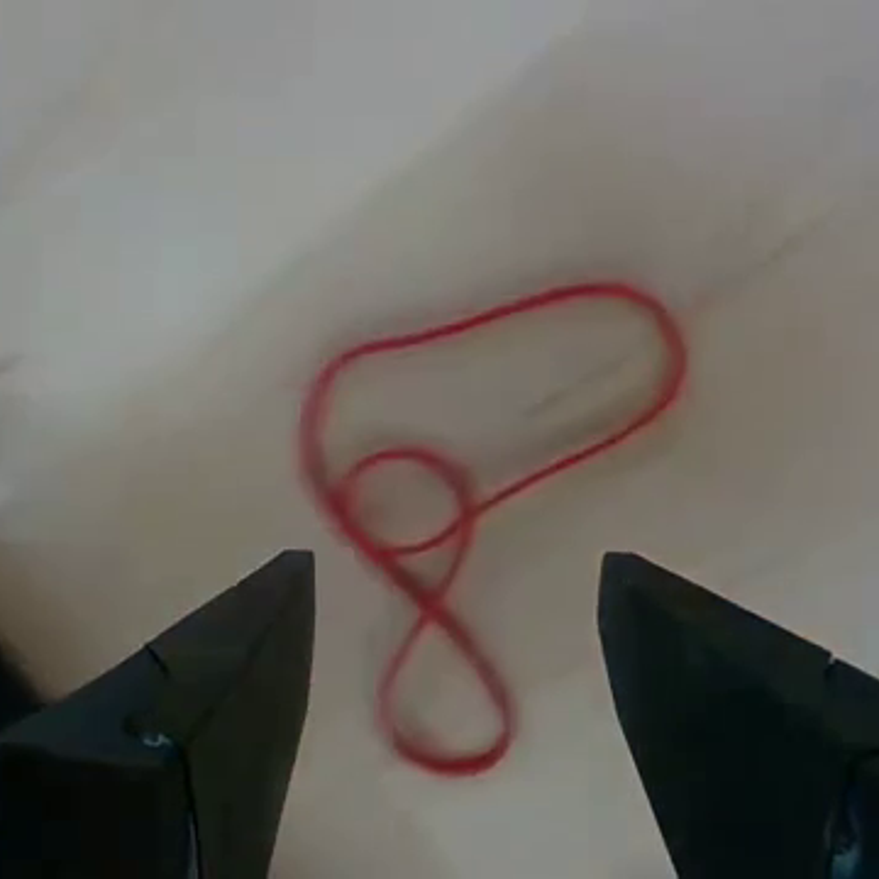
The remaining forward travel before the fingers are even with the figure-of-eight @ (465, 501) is 4 cm.
